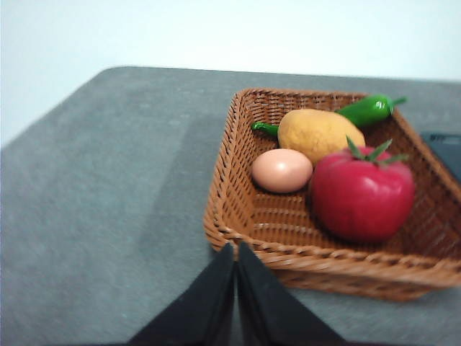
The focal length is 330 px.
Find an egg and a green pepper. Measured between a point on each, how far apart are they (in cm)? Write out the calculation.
Egg: pixel (282, 170), depth: about 30.5 cm
Green pepper: pixel (368, 110), depth: about 37.2 cm
Offset across the image: about 12.6 cm
Depth offset = 37.2 - 30.5 = 6.7 cm
Distance = sqrt(offset across the image^2 + depth offset^2) = sqrt(12.6^2 + 6.7^2) = 14.3 cm
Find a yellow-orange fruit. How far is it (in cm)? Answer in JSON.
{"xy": [319, 133], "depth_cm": 33.0}
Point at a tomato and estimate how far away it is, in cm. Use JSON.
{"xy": [361, 194], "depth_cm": 23.6}
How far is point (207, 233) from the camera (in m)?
0.208
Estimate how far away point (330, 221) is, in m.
0.261
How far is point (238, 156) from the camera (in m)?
0.309
